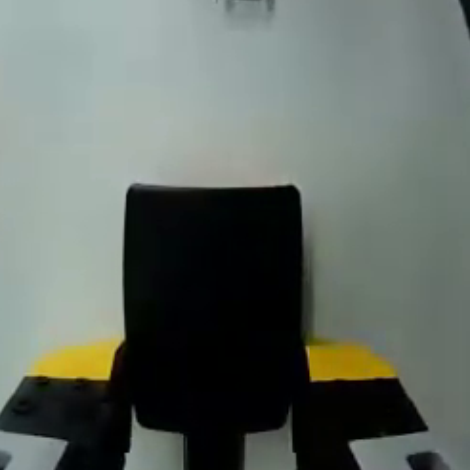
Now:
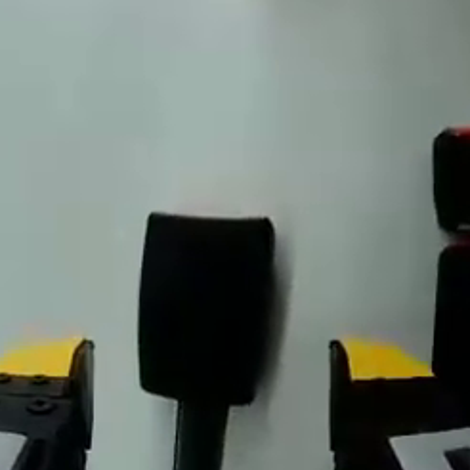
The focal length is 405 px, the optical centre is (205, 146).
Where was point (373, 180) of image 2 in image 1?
[78, 109]
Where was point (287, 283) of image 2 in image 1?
out of view
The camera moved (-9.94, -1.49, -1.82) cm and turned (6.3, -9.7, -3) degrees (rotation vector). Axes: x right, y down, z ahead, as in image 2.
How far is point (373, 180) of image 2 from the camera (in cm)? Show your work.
In image 1: (78, 109)
Lens distortion: too large to triangulate
Estimated depth ≈ 17.5 cm
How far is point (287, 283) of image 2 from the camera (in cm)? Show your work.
In image 1: out of view, so can't triangulate
Estimated depth ≈ 16.2 cm
